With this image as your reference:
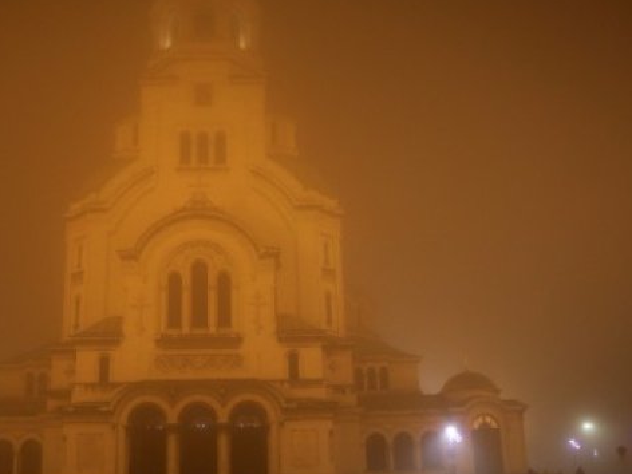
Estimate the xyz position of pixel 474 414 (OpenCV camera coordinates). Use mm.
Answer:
(8480, 9517, 43751)

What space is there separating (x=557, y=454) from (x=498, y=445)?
40.5m

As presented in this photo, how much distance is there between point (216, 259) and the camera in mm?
39926

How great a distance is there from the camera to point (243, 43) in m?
50.0

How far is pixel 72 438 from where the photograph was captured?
35.9 meters

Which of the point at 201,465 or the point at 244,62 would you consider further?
the point at 244,62

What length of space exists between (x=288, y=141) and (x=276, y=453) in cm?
2268

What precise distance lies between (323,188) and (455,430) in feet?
52.3

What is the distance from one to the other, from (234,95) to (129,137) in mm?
8584

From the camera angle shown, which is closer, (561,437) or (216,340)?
(216,340)

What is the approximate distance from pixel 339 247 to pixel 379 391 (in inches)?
350

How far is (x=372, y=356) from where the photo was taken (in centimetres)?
4825

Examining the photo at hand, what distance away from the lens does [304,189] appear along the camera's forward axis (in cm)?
4570

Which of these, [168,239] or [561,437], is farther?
[561,437]

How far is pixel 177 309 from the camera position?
39.4 metres

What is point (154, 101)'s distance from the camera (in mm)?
45935

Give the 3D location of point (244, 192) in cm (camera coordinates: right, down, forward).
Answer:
(-397, -248, 4427)

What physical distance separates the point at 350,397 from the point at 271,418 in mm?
6815

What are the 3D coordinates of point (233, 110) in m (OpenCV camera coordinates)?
(-4.74, -7.27, 45.97)

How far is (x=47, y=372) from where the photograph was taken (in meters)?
45.8

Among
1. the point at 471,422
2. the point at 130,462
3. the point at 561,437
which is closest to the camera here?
the point at 130,462

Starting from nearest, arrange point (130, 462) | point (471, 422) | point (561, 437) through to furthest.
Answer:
1. point (130, 462)
2. point (471, 422)
3. point (561, 437)

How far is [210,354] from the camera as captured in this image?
3796 cm
